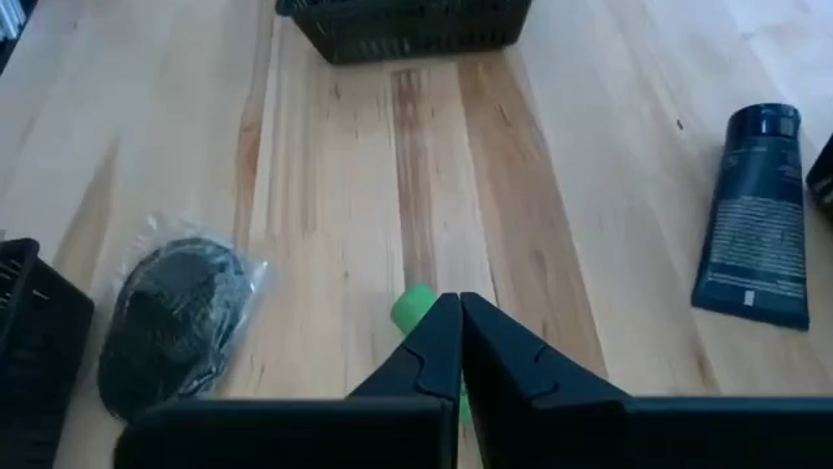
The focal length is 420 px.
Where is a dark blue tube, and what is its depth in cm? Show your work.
Location: (751, 209)
Opposite edges: (748, 318), (792, 107)
Size in pixels = sqrt((792 - 748)**2 + (318 - 107)**2) = 216 px
Real size ~ 10.3 cm
Depth = focal length * real size / size in pixels = 420 * 10.3 / 216 = 20.0 cm
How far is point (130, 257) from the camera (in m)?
0.241
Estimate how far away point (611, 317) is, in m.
0.194
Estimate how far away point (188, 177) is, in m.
0.263
